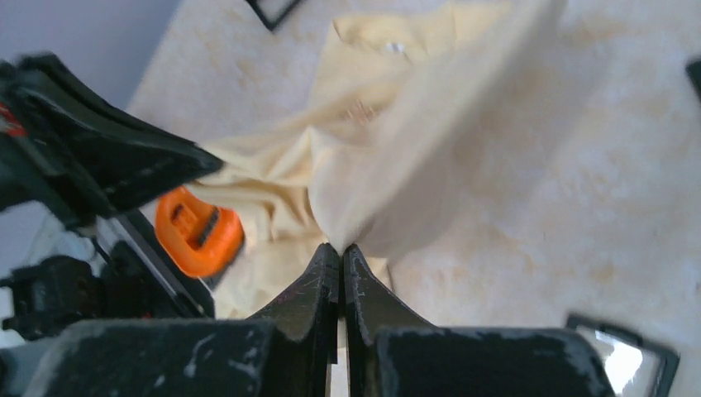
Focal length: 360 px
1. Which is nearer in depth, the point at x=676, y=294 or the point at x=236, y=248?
the point at x=676, y=294
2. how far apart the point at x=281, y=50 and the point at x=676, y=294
47.0 cm
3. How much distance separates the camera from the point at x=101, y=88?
60.7 cm
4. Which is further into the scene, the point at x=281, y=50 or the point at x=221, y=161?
the point at x=281, y=50
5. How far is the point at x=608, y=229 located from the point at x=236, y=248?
37.8 cm
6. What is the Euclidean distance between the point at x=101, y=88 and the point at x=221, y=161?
49.6 cm
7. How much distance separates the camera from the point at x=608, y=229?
28.5 cm
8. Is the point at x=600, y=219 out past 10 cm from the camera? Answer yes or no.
yes
